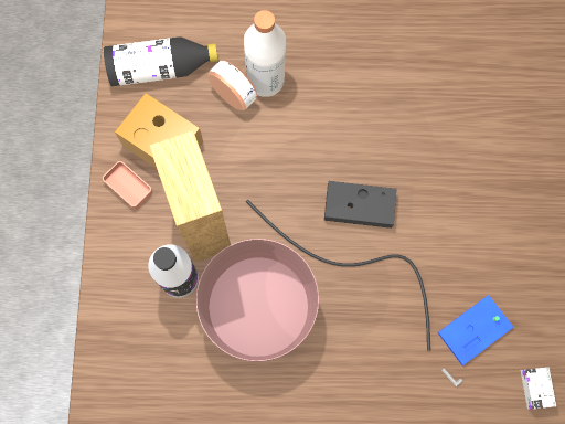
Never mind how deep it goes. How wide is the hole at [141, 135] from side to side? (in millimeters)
25mm

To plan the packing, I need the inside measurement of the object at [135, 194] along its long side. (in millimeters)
71mm

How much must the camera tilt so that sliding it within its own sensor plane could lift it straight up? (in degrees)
75 degrees

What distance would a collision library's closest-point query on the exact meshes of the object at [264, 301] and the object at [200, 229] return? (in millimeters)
12mm

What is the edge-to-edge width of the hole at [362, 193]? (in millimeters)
17mm

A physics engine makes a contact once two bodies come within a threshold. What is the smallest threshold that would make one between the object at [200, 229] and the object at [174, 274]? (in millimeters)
7mm

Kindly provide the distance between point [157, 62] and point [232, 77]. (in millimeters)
132mm

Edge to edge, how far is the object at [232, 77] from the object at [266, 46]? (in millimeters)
10mm

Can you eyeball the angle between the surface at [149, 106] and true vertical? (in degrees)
90 degrees

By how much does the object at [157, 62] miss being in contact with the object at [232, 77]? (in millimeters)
13mm

